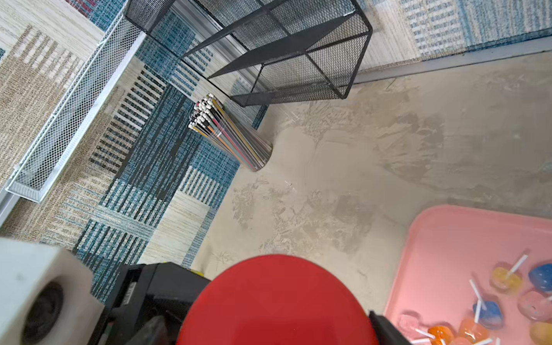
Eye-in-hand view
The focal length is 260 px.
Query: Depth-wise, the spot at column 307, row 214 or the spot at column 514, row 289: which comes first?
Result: the spot at column 514, row 289
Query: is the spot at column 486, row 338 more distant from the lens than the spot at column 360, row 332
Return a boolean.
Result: true
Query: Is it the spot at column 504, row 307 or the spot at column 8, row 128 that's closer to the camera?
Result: the spot at column 504, row 307
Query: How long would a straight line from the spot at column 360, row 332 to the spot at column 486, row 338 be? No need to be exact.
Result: approx. 25 cm
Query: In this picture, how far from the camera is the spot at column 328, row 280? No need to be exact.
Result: approx. 9 cm
